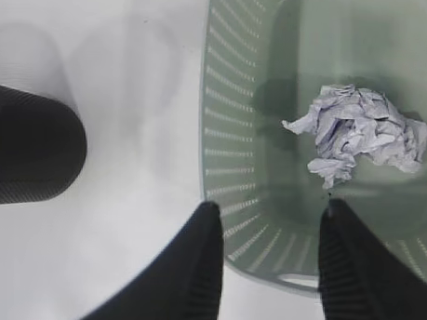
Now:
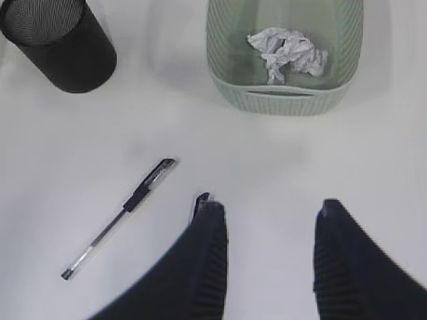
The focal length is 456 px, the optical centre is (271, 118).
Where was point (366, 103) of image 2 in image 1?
out of view
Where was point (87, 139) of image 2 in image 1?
[59, 278]
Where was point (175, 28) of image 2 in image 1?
[168, 80]
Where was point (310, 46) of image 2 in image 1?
[397, 132]
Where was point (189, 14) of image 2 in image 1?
[187, 52]
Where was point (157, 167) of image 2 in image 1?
out of view
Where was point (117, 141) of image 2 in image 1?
[101, 283]
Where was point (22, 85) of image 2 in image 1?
out of view
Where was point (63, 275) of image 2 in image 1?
out of view
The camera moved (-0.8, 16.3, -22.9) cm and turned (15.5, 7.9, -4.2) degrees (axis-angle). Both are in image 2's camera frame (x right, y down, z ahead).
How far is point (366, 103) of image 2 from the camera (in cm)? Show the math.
Match in image 1: out of view, so can't triangulate
Depth by eye ≈ 50.8 cm
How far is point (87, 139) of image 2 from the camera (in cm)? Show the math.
Match in image 1: (59, 278)
Lens distortion: small
Without the rotation = (59, 278) rotated by (-15.5, -7.9, 4.2) degrees = (-84, 435)
Parallax in y = 435 − 139 = 296 px
Pixels from centre = 435 − 118 = 317 px
Depth = (focal length × move down − pixels from centre × move ahead) ÷ parallax = (456 × 16.3 − 317 × (-22.9)) ÷ 296 = (7432.8 − (-7259.3)) ÷ 296 = 14692.1 ÷ 296 = 49.6 cm
